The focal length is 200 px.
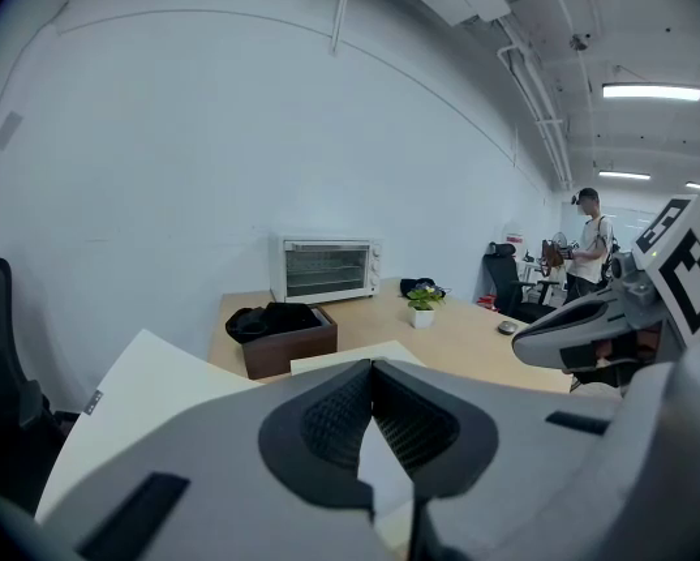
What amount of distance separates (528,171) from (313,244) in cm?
373.7

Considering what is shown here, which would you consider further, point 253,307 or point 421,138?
point 421,138

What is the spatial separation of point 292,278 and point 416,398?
652mm

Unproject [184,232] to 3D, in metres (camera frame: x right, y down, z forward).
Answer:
(-0.677, -0.180, 0.667)

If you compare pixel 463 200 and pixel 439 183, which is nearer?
pixel 439 183

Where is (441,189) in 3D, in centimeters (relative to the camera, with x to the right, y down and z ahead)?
(67.3, -67.1, 127.7)

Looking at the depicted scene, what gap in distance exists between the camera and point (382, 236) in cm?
113.2

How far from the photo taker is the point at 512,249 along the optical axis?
71.45 inches

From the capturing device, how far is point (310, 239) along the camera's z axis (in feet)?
2.117

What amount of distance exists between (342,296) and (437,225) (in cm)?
100.7

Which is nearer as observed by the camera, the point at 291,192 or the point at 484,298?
the point at 291,192

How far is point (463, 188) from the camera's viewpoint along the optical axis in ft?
4.620

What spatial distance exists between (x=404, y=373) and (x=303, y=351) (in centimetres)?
36.1

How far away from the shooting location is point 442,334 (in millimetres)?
570

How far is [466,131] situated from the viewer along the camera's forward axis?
1.268 m

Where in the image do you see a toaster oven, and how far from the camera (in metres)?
(326, 270), 0.737 metres

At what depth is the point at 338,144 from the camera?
0.850 meters

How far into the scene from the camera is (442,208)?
4.374 ft

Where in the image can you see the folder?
[128,392]
